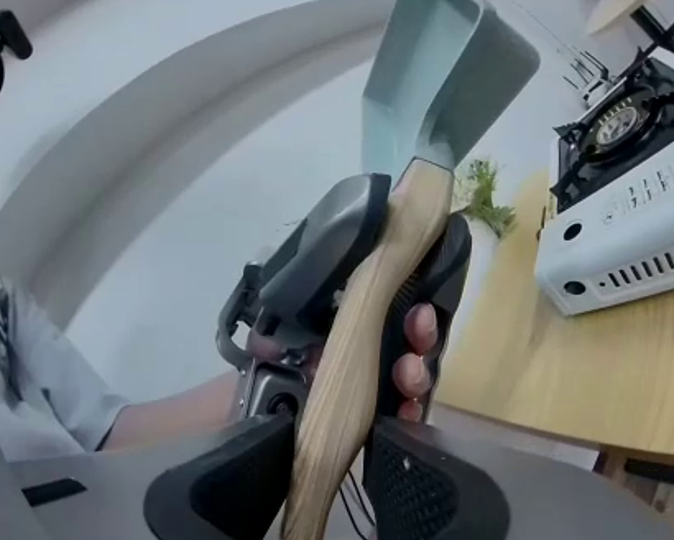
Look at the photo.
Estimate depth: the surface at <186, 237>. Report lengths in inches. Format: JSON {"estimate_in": 15.3}
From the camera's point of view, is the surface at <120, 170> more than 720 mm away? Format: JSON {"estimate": false}
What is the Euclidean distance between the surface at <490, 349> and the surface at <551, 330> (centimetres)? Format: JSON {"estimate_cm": 9.7}
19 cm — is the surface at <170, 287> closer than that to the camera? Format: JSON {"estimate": false}
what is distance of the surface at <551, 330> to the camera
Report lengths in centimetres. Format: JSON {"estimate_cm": 24.0}
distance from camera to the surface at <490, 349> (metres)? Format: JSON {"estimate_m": 0.319}
